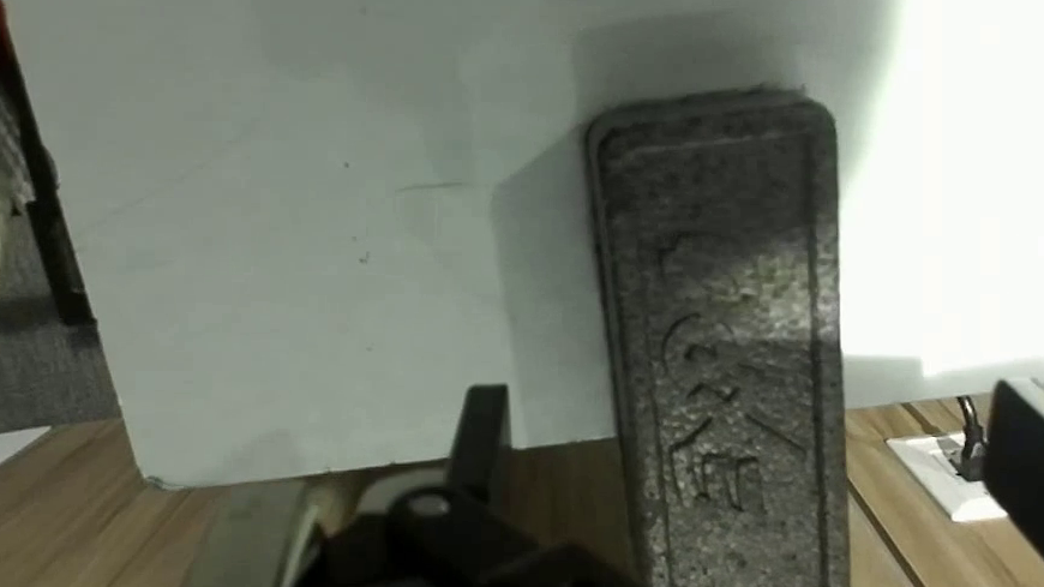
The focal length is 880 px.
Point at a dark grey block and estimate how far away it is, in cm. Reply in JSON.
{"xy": [711, 165], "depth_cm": 18.7}
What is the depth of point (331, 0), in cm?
20.0
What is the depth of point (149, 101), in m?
0.206
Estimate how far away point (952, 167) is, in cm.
20.8
